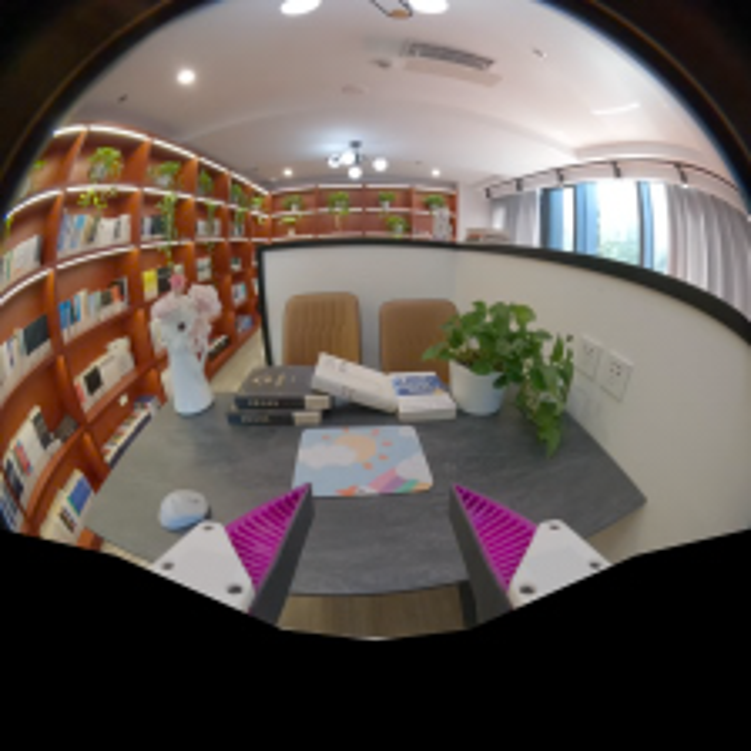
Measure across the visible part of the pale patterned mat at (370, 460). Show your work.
True span ~ 26.1 cm
Opposite edges: (296, 460), (427, 460)
Span in the image = 427 - 296 = 131 px
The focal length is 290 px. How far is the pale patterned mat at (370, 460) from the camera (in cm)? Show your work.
Depth = focal length * true span / span in the image = 290 * 26.1 / 131 = 57.8 cm
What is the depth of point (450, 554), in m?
0.364
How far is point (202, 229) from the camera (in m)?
2.330
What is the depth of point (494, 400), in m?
0.689
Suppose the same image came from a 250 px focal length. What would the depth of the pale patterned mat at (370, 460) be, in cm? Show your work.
Depth = focal length * true span / span in the image = 250 * 26.1 / 131 = 49.8 cm
